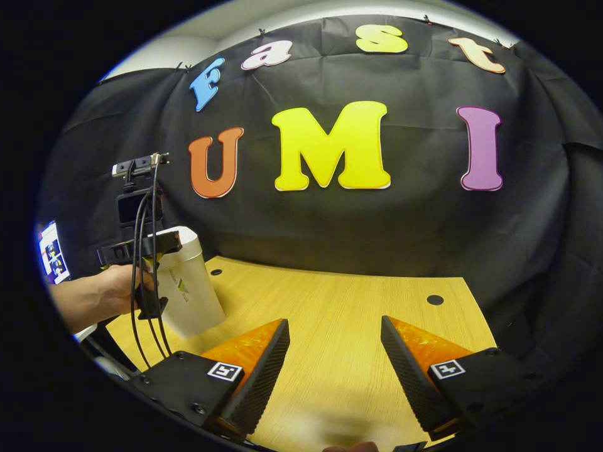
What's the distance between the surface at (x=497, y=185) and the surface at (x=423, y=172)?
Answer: 248 millimetres.
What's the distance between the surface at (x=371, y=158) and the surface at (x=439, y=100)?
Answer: 308 millimetres.
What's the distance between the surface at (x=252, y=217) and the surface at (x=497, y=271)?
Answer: 938 millimetres.
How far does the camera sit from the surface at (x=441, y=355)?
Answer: 65 millimetres.
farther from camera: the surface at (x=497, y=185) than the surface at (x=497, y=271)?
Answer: No.
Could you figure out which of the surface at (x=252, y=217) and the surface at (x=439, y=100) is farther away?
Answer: The surface at (x=252, y=217).
